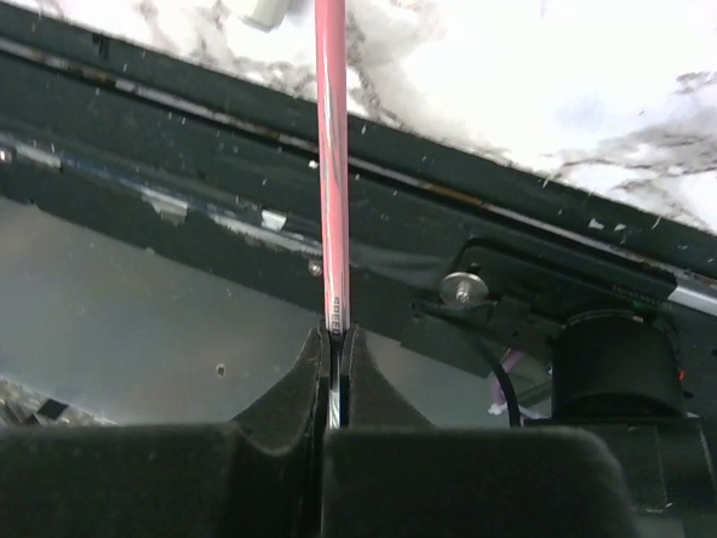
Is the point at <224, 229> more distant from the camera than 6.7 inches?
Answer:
yes
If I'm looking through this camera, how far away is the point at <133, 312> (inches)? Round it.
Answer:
Approximately 17 inches.
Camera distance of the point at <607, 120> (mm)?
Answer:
205 millimetres from the camera.
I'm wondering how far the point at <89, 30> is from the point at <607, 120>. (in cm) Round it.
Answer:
Straight line: 27 centimetres.
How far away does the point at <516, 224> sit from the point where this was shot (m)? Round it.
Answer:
It's 0.26 metres away.
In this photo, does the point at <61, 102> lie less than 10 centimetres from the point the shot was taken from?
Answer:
no
